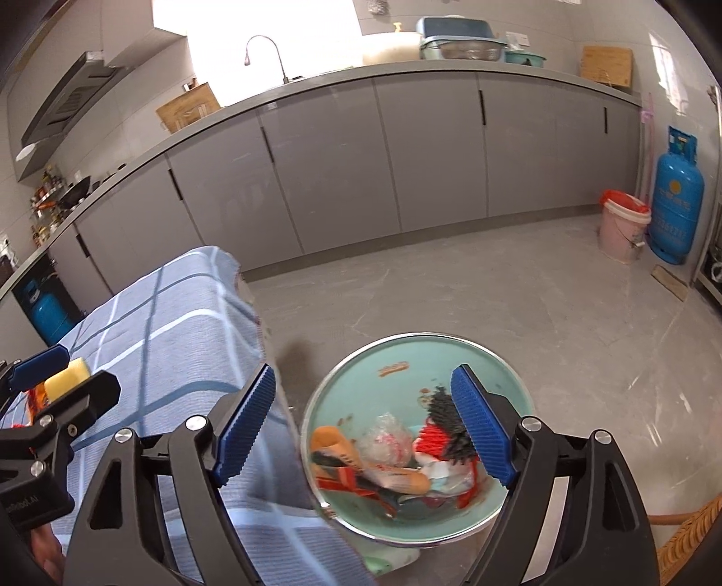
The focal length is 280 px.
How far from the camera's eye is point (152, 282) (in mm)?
347

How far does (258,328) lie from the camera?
1.123 ft

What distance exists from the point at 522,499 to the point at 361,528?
0.19 metres

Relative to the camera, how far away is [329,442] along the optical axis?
8.83 inches

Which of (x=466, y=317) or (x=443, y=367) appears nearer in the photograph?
(x=443, y=367)

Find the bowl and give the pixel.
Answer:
(506, 361)

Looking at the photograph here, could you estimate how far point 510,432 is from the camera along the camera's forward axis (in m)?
0.07

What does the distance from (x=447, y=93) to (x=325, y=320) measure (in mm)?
955

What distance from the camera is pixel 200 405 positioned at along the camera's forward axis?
160 mm

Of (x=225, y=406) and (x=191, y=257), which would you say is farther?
(x=191, y=257)

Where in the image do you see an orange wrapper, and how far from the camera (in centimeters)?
(334, 444), 21.9 centimeters

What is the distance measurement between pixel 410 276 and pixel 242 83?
135.7cm

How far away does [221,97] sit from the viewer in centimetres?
109.7

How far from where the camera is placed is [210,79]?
1.01 meters

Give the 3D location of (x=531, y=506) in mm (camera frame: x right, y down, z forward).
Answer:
(38, 47, 39)

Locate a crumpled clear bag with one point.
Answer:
(391, 435)

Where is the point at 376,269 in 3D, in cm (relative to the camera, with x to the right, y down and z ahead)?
(5.8, -10.6, 111.7)

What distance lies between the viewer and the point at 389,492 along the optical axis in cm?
24.8

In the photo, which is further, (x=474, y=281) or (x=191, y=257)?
(x=474, y=281)

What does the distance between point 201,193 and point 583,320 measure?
1.47m
